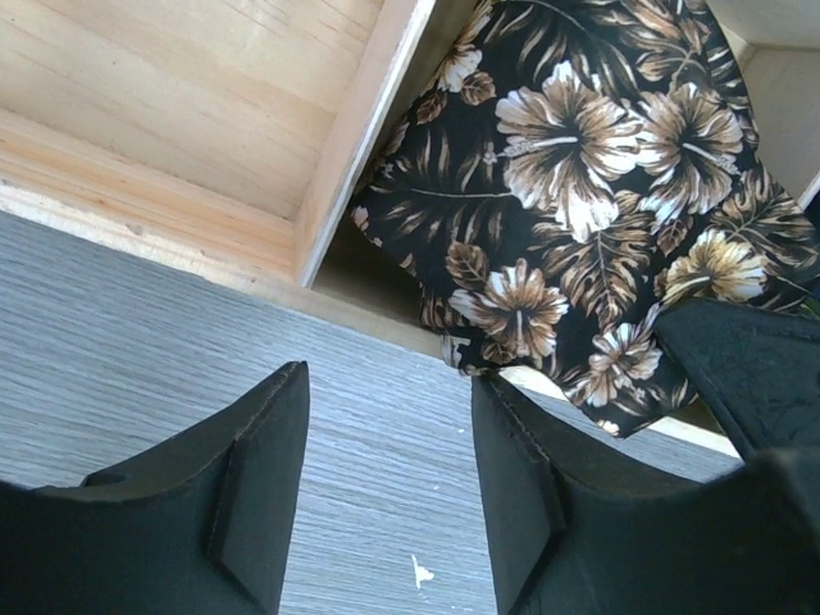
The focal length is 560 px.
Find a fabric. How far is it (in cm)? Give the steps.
Pixel: (572, 199)
Edge pixels: (421, 311), (746, 93)
Apparent span = √((746 - 421)² + (311 - 93)²) = 391 px
Physical span ≈ 8.0 cm
Distance from the camera = focal length · physical span / apparent span = 560 · 8.0 / 391 = 11.5 cm
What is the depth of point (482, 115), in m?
0.107
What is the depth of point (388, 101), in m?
0.112
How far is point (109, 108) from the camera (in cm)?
14.4
